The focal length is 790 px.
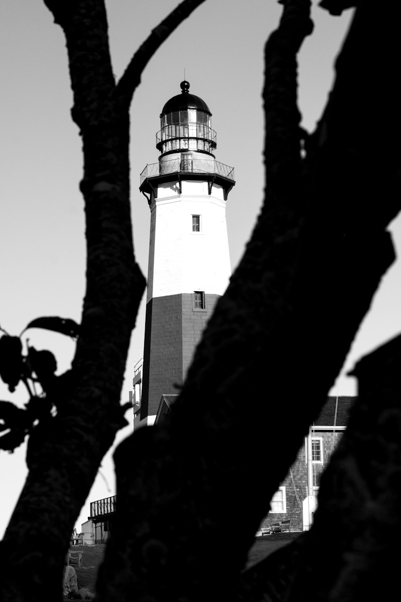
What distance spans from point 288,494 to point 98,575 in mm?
33541

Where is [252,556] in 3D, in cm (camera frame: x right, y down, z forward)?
(123, 613, 1913)

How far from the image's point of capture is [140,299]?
2.36 m

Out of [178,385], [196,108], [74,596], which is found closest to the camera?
[178,385]

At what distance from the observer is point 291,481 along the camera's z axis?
33679 millimetres

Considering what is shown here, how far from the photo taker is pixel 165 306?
3608cm

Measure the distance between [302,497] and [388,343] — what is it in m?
33.8

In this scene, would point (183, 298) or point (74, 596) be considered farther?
point (183, 298)

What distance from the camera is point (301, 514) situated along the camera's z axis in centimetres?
3403

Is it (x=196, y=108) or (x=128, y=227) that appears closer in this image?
(x=128, y=227)

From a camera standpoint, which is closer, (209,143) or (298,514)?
(298,514)

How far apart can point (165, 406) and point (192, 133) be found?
14.6 m

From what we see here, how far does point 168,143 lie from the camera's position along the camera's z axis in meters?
40.0

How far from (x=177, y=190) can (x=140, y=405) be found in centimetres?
1053

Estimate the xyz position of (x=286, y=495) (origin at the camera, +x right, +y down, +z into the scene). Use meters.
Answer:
(3.66, 8.27, 33.88)

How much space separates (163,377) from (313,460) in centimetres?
750

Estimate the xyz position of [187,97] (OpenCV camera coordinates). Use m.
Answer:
(-0.66, -10.47, 40.41)

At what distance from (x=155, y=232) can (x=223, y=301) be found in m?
36.4

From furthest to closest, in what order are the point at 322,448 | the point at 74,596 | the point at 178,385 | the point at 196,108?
the point at 196,108
the point at 322,448
the point at 74,596
the point at 178,385

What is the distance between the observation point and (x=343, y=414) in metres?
35.3

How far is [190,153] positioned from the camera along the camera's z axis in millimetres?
39286

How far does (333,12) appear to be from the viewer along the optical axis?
2.96m

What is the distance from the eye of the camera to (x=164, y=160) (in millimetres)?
39365
